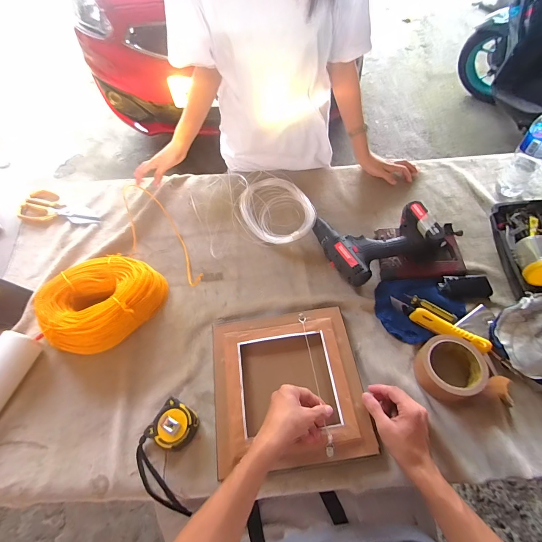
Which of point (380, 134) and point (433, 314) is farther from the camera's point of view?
point (380, 134)

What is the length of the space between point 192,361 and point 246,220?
0.346 meters

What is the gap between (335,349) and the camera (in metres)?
0.537

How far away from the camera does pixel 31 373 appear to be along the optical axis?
0.566 m

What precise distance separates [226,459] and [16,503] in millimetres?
332

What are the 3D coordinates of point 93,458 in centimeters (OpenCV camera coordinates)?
(-28.9, 30.5, 48.7)

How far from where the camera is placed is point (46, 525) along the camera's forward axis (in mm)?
1031

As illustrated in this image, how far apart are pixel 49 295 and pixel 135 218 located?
0.270m

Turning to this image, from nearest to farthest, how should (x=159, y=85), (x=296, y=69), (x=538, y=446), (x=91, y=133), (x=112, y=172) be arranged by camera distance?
(x=538, y=446), (x=296, y=69), (x=159, y=85), (x=112, y=172), (x=91, y=133)

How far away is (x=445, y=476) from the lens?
44.9 cm

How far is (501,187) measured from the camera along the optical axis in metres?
0.734

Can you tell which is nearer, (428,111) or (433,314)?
(433,314)

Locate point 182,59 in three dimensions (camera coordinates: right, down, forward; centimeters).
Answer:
(-20.6, -49.0, 69.4)

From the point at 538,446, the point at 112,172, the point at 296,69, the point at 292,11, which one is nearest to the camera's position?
the point at 538,446

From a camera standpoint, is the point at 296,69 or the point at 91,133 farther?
the point at 91,133

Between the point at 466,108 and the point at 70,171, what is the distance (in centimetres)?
291.6

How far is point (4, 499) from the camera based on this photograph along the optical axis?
0.467m

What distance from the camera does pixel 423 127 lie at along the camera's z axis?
2.165 m

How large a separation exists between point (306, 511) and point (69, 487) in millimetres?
377

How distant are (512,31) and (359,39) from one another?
177.4cm

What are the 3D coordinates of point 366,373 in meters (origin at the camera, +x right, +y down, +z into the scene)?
(0.169, 0.181, 0.532)

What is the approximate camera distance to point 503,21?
6.171ft

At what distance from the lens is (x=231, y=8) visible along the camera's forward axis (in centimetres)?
55.1
